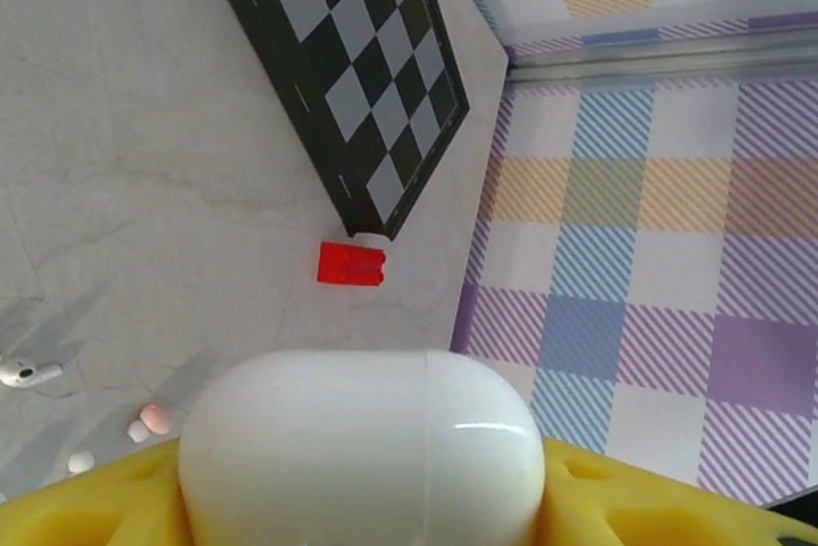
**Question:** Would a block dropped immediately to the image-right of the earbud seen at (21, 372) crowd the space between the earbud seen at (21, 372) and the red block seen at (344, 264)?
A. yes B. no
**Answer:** A.

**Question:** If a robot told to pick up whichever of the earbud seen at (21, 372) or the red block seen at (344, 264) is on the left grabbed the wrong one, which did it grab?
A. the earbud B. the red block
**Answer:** B.

